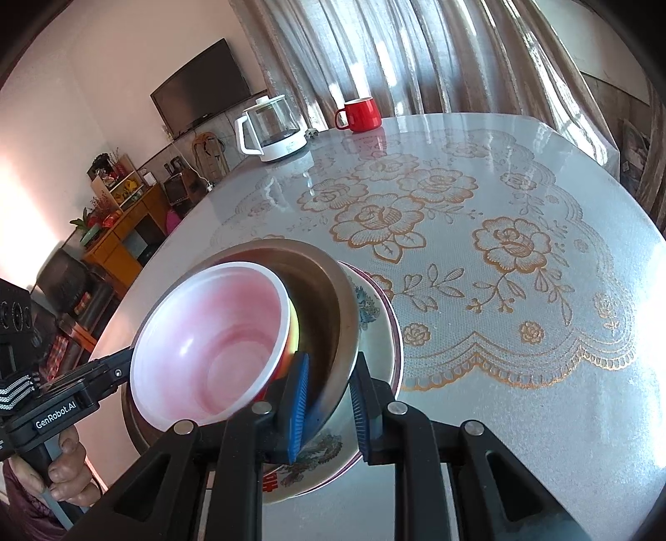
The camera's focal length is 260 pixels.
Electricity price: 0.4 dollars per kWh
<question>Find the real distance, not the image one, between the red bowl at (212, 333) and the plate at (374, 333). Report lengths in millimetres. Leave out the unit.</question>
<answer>118</answer>
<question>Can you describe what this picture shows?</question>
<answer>A gripper reaches toward a stack of bowls and a plate on a table with a floral covering, with a glass pot, a red mug, curtains and a wall-mounted TV behind.</answer>
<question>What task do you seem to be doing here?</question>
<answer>Handling stacked dishes with a gripper</answer>
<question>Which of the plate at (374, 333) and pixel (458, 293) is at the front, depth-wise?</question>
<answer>plate at (374, 333)</answer>
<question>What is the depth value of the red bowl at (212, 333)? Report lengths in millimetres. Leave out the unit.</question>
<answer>177</answer>
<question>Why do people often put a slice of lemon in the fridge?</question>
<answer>A slice of lemon can help freshen the smell inside the fridge.</answer>
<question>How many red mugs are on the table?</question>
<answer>Just one</answer>
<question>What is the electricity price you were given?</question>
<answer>The electricity price is 0.4 dollars per kWh.</answer>
